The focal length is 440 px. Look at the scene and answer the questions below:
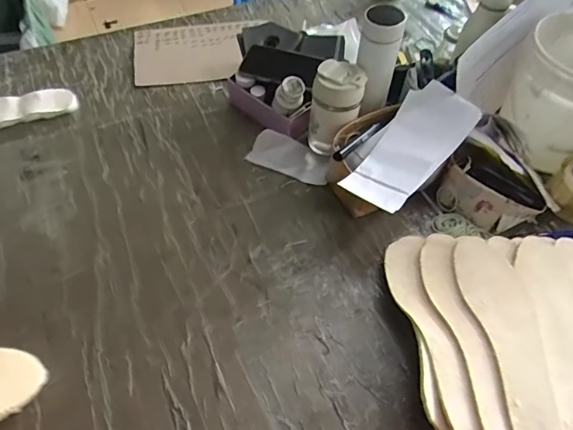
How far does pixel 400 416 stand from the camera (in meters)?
0.552

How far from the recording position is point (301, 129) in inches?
32.10

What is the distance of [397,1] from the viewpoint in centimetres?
109.7

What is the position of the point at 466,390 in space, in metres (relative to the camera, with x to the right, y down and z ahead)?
(0.209, 0.204, 0.531)

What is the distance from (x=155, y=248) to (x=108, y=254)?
0.071 metres

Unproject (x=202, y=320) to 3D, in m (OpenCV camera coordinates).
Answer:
(-0.117, 0.147, 0.612)

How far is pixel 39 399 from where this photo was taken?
0.527 m

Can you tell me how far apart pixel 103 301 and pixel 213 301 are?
15.5 cm

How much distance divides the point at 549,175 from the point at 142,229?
68.7cm

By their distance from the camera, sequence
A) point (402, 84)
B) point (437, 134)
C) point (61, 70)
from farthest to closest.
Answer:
point (61, 70) → point (402, 84) → point (437, 134)

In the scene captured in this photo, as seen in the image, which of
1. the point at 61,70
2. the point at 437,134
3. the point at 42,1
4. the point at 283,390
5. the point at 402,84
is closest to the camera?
the point at 283,390

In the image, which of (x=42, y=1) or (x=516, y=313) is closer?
(x=516, y=313)

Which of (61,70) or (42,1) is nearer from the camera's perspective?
(61,70)

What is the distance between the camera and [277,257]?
680mm

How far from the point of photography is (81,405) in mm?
532

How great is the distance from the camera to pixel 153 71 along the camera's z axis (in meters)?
0.919

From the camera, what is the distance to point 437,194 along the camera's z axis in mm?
759

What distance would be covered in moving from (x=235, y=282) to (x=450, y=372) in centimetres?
30.5

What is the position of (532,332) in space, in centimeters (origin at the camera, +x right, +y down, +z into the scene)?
(31.1, 15.0, 58.3)

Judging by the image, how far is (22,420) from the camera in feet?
1.676

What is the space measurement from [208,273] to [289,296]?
125 millimetres

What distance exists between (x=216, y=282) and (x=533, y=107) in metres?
0.568

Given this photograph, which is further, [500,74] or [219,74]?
[219,74]
